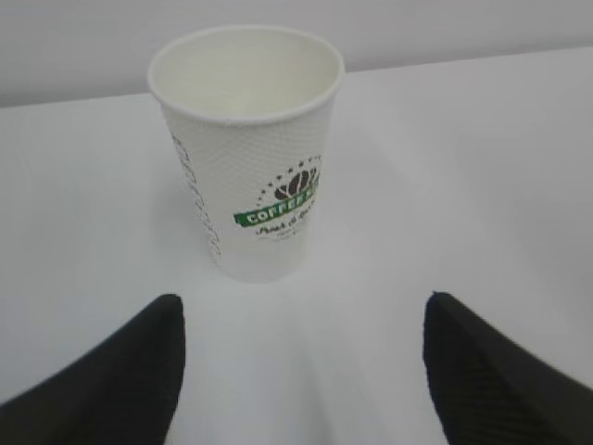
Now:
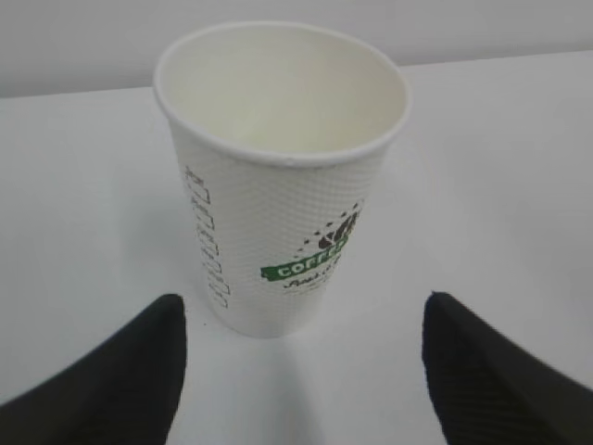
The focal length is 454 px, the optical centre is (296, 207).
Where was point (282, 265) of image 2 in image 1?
[248, 212]
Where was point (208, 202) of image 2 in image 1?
[187, 159]
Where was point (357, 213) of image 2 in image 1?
[308, 172]
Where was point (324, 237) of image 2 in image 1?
[278, 189]
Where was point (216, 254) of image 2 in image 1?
[202, 205]
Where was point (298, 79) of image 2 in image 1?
[276, 71]
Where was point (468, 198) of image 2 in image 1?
[456, 178]
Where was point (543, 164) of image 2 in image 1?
[539, 148]
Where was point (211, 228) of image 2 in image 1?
[194, 182]
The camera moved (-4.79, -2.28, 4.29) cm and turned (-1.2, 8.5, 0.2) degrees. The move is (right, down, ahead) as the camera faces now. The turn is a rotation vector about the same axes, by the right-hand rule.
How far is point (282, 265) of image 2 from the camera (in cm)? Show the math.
In image 1: (248, 212)
Lens distortion: small
Corrected for the turn = (248, 212) rotated by (1.2, -8.5, -0.2) degrees = (178, 203)
Shift in x = 178 − 282 = -104 px
Pixels from centre = 178 − 296 = -118 px
Depth = (focal length × move right − pixels from centre × move ahead) ÷ shift = (454 × (-4.79) − (-118) × 4.29) ÷ (-104) = (-2174.66 − (-506.22)) ÷ (-104) = -1668.44 ÷ (-104) = 16.0 cm
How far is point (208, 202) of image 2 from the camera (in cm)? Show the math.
In image 1: (187, 159)
Lens distortion: small
Corrected for the turn = (187, 159) rotated by (1.2, -8.5, -0.2) degrees = (112, 147)
Shift in x = 112 − 208 = -96 px
Pixels from centre = 112 − 296 = -184 px
Depth = (focal length × move right − pixels from centre × move ahead) ÷ shift = (454 × (-4.79) − (-184) × 4.29) ÷ (-96) = (-2174.66 − (-789.36)) ÷ (-96) = -1385.3 ÷ (-96) = 14.4 cm
